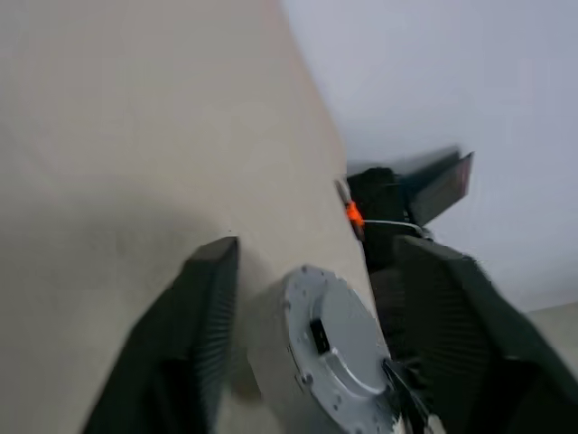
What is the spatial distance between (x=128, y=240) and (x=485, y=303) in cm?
13.2

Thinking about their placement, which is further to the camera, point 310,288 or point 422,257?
point 310,288

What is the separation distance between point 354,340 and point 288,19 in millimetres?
496

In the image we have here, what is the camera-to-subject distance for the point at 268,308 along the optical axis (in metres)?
0.16

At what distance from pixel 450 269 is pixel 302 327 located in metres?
0.09

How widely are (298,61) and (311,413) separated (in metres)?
0.52

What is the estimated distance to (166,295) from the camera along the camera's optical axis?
0.229 ft

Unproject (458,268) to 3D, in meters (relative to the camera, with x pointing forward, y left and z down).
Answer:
(0.075, -0.036, 0.011)

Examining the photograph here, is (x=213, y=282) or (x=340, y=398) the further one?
(x=340, y=398)

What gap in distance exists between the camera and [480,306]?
0.07 meters

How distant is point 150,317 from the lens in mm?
66

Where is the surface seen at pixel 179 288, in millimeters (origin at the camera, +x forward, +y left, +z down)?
(71, 22, 14)

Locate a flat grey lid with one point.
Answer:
(347, 347)

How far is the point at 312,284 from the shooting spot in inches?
7.00

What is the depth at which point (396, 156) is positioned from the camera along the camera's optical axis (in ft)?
2.56

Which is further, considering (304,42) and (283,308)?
(304,42)

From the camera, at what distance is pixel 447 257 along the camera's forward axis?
3.10 inches

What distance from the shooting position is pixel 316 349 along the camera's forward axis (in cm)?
15.2
